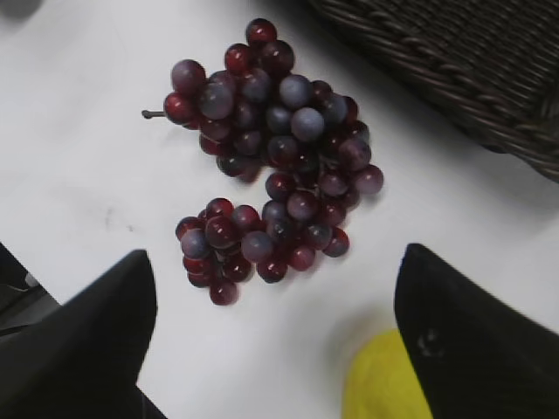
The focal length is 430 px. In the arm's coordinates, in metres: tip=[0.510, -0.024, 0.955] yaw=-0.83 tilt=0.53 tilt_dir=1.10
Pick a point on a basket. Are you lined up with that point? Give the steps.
Basket: pixel (480, 58)
Where the gripper would land: (316, 251)
Gap right in the image ≈ 0.101 m
Gap up in the image ≈ 0.118 m
Image right, in the arm's axes = (cos(yaw), sin(yaw)) = (cos(-0.83), sin(-0.83)) = (0.675, -0.738)
Image up, in the arm's axes = (-sin(yaw), cos(yaw)) = (0.738, 0.675)
Move = gap right · image right + gap up · image up = 0.101 · (0.675, -0.738) + 0.118 · (0.738, 0.675) = (0.155, 0.005) m
Goal = tip + move = (0.510, -0.024) + (0.155, 0.005) = (0.665, -0.019) m
Distance to move = √(0.155² + 0.005²) = 0.155 m
Lined up (within 0.02 m)? 0.155 ≥ 0.02, so no
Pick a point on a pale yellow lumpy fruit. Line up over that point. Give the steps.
Pale yellow lumpy fruit: pixel (383, 388)
Where the gripper would land: (316, 251)
Gap right in the image ≈ 0.035 m
Gap up in the image ≈ -0.069 m
Image right, in the arm's axes = (cos(yaw), sin(yaw)) = (cos(-0.83), sin(-0.83)) = (0.675, -0.738)
Image up, in the arm's axes = (-sin(yaw), cos(yaw)) = (0.738, 0.675)
Move = gap right · image right + gap up · image up = 0.035 · (0.675, -0.738) + (-0.069) · (0.738, 0.675) = (-0.027, -0.072) m
Goal = tip + move = (0.510, -0.024) + (-0.027, -0.072) = (0.483, -0.096) m
Distance to move = √((-0.027)² + (-0.072)²) = 0.077 m
Lined up already (within 0.02 m)? 0.077 ≥ 0.02, so no
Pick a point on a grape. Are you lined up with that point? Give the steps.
Grape: pixel (187, 73)
Where the gripper would land: (316, 251)
Gap right in the image ≈ -0.063 m
Gap up in the image ≈ 0.096 m
Image right, in the arm's axes = (cos(yaw), sin(yaw)) = (cos(-0.83), sin(-0.83)) = (0.675, -0.738)
Image up, in the arm's axes = (-sin(yaw), cos(yaw)) = (0.738, 0.675)
Move = gap right · image right + gap up · image up = -0.063 · (0.675, -0.738) + 0.096 · (0.738, 0.675) = (0.028, 0.111) m
Goal = tip + move = (0.510, -0.024) + (0.028, 0.111) = (0.538, 0.087) m
Distance to move = √(0.028² + 0.111²) = 0.114 m
Lined up (within 0.02 m)? 0.114 ≥ 0.02, so no
